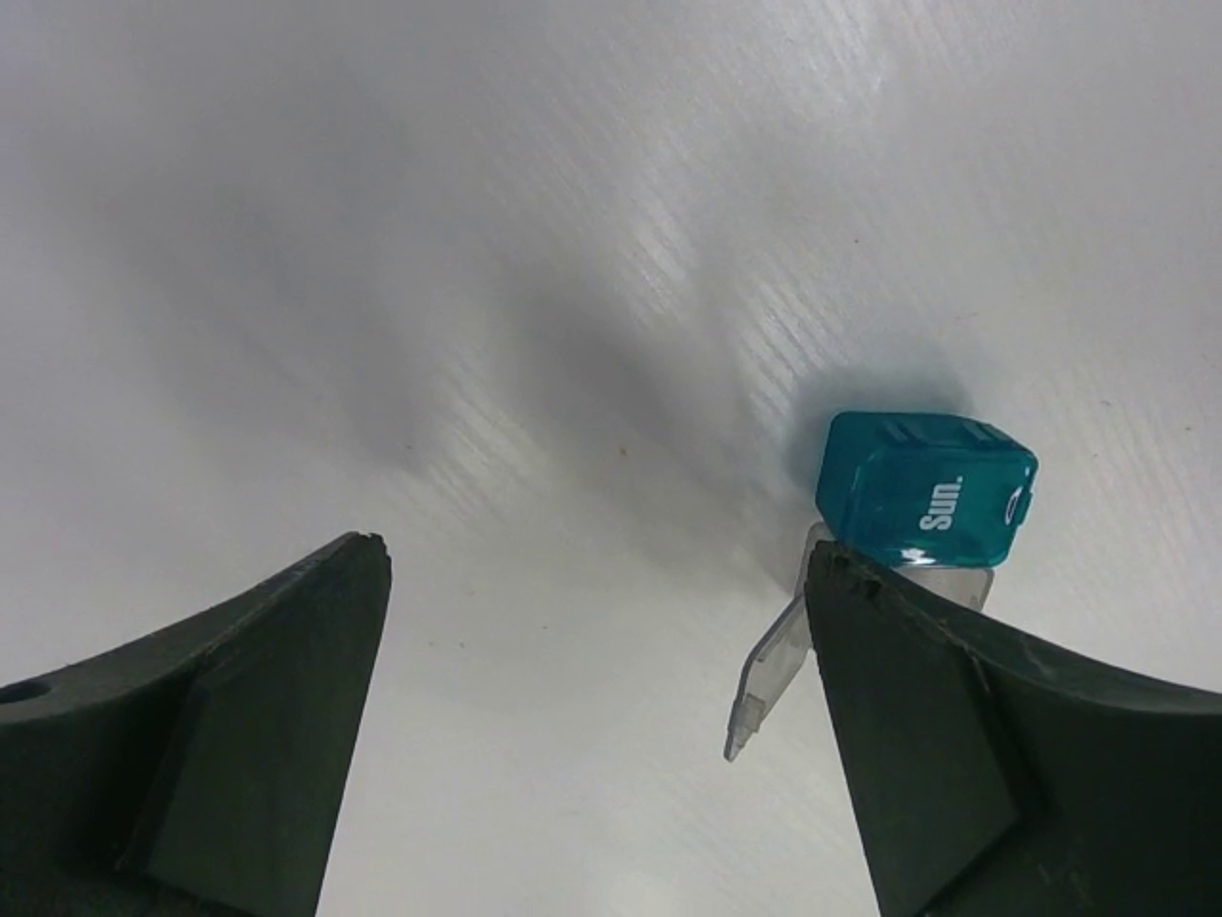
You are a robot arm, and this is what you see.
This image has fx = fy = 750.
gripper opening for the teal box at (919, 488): 43 mm.
